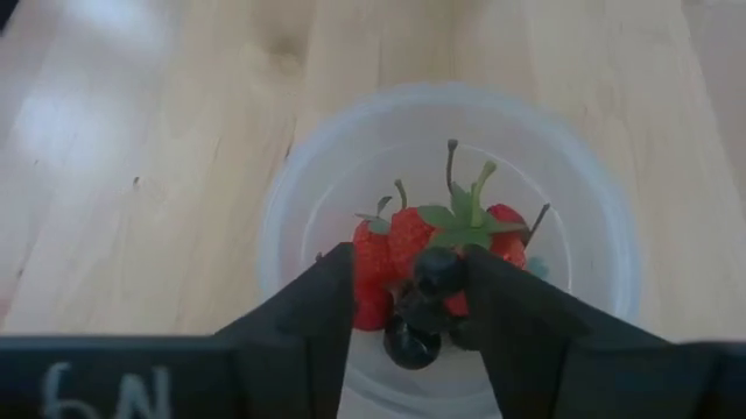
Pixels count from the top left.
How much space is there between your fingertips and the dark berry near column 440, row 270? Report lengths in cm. About 1.2cm
